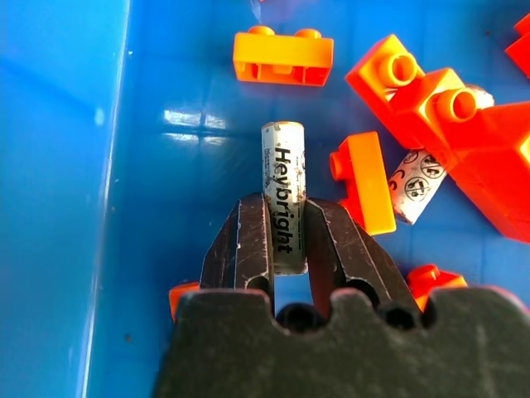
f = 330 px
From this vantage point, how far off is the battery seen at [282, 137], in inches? 4.2 in
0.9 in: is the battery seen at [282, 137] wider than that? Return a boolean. False
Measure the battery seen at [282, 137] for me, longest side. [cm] 5.0 cm
